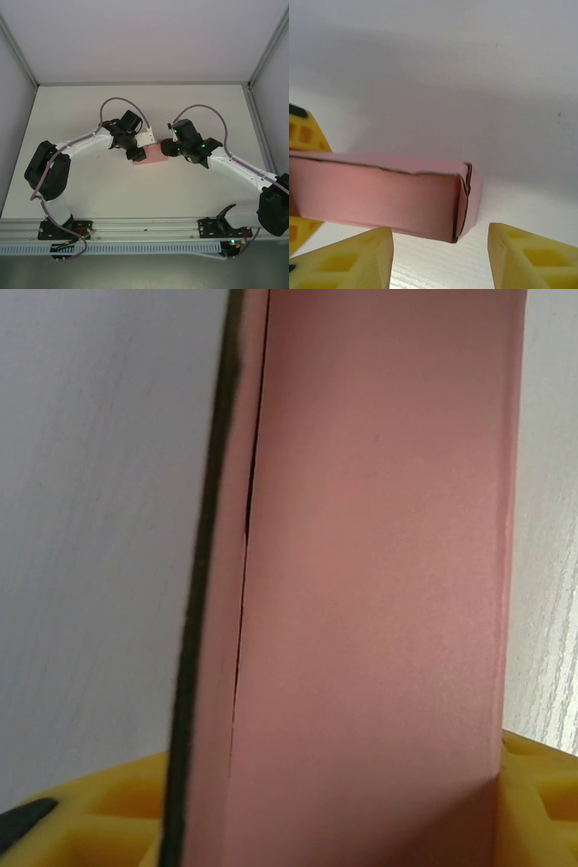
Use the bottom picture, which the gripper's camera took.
What planar nudge makes the fingers point straight at the paper box @ (375, 590)? (Unit: centimetres)
=> right 0.2, up 3.9
